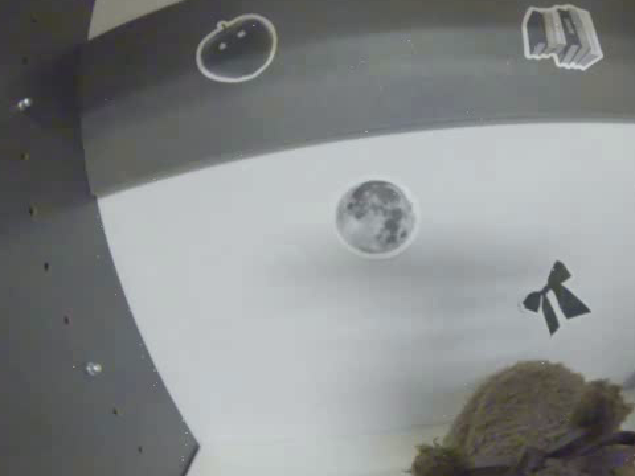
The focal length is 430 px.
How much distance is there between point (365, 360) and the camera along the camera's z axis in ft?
0.812

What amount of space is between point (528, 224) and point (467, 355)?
98 mm

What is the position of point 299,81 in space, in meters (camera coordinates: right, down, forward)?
(-0.014, -0.095, 0.214)

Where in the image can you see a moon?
[376,217]

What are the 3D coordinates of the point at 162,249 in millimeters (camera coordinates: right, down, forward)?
(-97, 5, 252)

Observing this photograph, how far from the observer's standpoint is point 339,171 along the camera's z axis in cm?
22.2

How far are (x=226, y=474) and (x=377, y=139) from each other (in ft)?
0.852

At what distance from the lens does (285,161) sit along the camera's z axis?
22.6 centimetres

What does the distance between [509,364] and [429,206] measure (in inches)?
4.92

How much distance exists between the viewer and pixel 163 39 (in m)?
0.220

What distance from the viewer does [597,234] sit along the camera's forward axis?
0.203 meters

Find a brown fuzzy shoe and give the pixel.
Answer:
(537,463)

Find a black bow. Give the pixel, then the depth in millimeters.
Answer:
[561,295], 216 millimeters

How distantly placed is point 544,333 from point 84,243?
29.5 cm

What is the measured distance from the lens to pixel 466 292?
22.6 centimetres

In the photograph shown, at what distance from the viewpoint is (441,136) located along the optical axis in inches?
8.20

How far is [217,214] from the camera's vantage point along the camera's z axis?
24.0 centimetres
